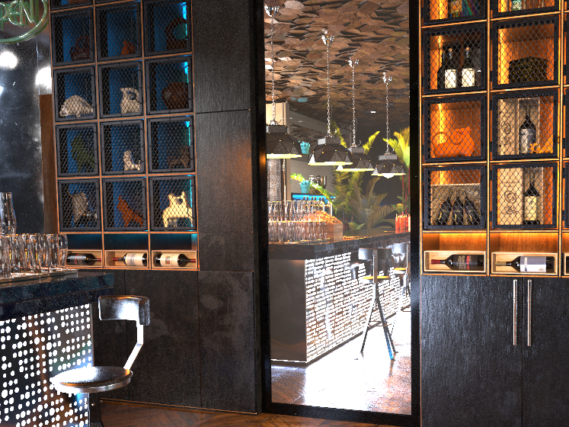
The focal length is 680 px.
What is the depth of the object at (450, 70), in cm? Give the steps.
Edge pixels: (451, 47), (451, 88)
Physical size ≈ 27.0 cm
Apparent size = 88 − 47 = 41 px
Depth = focal length × physical size ÷ apparent size = 680 × 27.0 ÷ 41 = 447.8 cm
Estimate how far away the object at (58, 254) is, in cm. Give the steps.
Edge pixels: (56, 233), (59, 270)
Physical size ≈ 19.3 cm
Apparent size = √((59 − 56)² + (270 − 233)²) = 37 px
Depth = focal length × physical size ÷ apparent size = 680 × 19.3 ÷ 37 = 354.7 cm
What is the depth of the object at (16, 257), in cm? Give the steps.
Edge pixels: (16, 234), (18, 275)
Physical size ≈ 19.9 cm
Apparent size = √((18 − 16)² + (275 − 234)²) = 41 px
Depth = focal length × physical size ÷ apparent size = 680 × 19.9 ÷ 41 = 330.0 cm
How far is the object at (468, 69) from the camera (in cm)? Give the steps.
Edge pixels: (468, 46), (468, 87)
Physical size ≈ 26.5 cm
Apparent size = 87 − 46 = 41 px
Depth = focal length × physical size ÷ apparent size = 680 × 26.5 ÷ 41 = 439.5 cm
